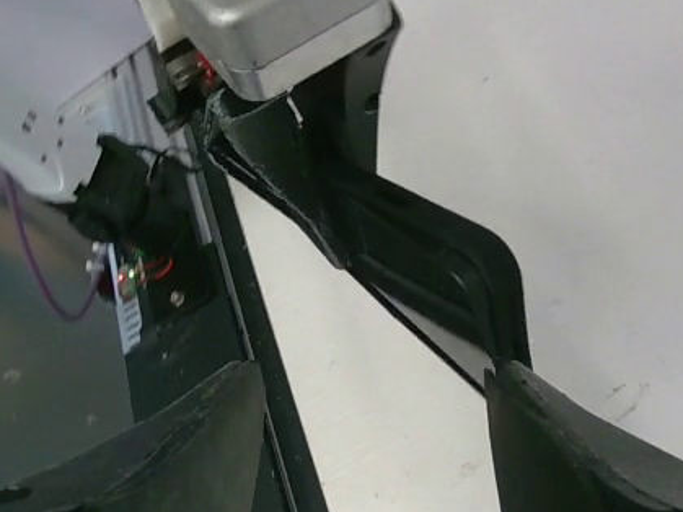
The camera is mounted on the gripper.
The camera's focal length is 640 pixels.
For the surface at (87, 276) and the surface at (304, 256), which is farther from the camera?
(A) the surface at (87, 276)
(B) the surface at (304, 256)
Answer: (A)
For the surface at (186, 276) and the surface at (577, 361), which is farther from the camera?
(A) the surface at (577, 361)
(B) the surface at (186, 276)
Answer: (B)
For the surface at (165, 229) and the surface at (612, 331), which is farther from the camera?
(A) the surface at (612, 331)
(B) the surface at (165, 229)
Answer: (B)
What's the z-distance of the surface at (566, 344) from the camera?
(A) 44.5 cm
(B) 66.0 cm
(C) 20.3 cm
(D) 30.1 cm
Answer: (A)
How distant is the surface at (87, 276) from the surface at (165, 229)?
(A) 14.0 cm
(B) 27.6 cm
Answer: (A)
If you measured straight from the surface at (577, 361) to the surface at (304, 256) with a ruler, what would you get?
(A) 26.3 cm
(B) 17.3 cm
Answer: (A)
